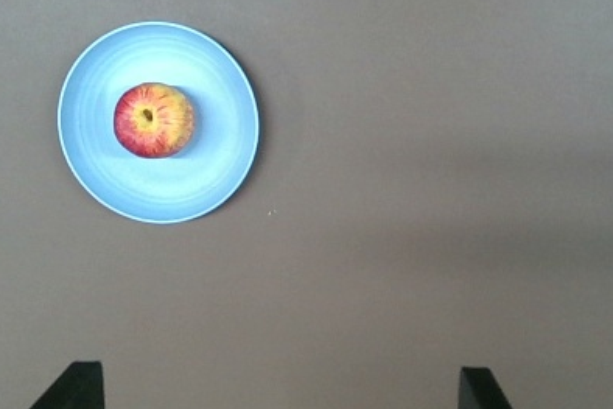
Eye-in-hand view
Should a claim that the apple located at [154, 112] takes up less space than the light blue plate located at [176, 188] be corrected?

No

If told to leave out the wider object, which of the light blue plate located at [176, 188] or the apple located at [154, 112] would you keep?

The apple

